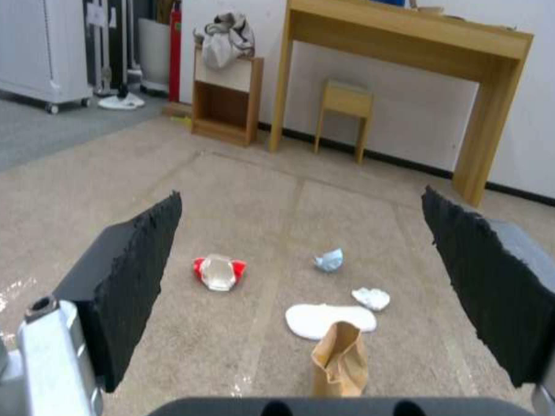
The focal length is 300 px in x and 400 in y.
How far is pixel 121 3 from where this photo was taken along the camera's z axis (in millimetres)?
2403

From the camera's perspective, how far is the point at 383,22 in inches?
70.87

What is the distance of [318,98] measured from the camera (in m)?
2.372

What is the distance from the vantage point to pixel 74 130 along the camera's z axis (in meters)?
1.743

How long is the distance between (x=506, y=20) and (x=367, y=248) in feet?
5.905

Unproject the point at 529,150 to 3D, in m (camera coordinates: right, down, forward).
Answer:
(1.857, -0.318, 2.164)

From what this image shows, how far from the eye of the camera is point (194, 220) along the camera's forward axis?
1180mm

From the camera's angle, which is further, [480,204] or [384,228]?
[480,204]

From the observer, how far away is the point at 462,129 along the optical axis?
87.87 inches

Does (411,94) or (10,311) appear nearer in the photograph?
(10,311)

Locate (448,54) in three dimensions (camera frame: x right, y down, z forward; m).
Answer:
(1.185, -0.795, 2.025)

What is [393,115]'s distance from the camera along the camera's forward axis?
2302 mm

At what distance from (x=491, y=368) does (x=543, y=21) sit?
209.1cm

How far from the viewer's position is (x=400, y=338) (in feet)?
2.816

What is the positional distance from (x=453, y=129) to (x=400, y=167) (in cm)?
43.6

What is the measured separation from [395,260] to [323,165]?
91.3 centimetres

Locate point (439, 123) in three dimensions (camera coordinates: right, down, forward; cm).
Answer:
(124.2, -48.8, 225.1)

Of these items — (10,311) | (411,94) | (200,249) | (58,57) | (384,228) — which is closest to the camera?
(10,311)

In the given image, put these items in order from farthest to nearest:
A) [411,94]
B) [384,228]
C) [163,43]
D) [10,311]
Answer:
[163,43]
[411,94]
[384,228]
[10,311]

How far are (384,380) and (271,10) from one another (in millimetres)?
2167

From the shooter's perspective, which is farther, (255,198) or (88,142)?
(88,142)

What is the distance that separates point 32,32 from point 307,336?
2.117 meters

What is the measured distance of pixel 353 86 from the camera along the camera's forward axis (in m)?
2.124
